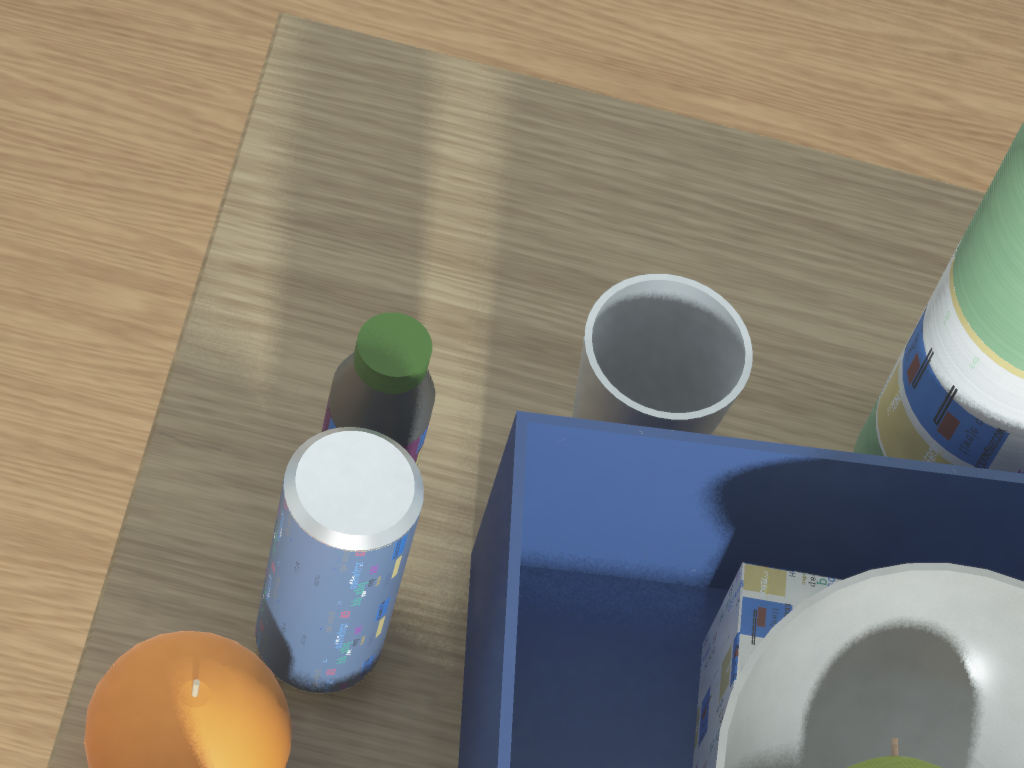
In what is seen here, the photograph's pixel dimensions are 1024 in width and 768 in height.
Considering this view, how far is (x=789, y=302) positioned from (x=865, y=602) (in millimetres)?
259

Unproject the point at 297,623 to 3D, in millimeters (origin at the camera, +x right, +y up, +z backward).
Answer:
(-84, -94, -1123)

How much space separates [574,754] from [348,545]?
0.554ft

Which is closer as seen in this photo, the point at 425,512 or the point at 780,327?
the point at 425,512

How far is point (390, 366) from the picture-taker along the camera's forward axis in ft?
3.68

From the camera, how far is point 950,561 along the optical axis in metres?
1.20

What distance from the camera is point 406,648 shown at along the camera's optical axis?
1.19 metres

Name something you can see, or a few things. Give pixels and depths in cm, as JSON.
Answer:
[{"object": "can", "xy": [337, 558], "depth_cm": 107.0}]

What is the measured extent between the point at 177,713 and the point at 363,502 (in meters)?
0.11

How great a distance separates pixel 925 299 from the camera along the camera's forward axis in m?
1.33

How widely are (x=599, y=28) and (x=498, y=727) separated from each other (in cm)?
140.6

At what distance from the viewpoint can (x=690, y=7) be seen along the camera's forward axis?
2416 millimetres

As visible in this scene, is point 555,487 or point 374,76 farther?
point 374,76

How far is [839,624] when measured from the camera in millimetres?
1086

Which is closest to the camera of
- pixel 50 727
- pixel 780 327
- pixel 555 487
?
pixel 555 487

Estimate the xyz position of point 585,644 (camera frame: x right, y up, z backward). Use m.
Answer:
(0.031, -0.109, -1.202)

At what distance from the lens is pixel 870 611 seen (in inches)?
42.85

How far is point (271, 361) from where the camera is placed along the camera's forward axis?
4.109ft
